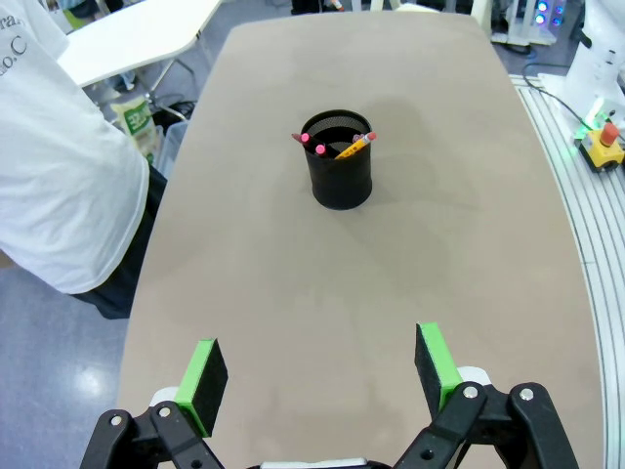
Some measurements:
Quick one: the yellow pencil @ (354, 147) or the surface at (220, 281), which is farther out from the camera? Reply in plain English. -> Farther: the surface at (220, 281)
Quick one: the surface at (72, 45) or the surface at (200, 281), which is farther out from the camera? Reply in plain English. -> Farther: the surface at (72, 45)
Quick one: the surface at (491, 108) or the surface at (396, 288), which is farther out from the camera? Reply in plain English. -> Farther: the surface at (491, 108)
